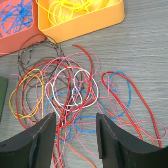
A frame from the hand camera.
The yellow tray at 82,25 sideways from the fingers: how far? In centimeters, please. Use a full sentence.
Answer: Relative to the jaws, the side-to-side position of the yellow tray at 82,25 is 0.9 centimeters to the right.
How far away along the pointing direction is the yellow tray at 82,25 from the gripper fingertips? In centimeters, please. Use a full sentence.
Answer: The forward distance from the fingertips along the tool axis to the yellow tray at 82,25 is 25.5 centimeters.
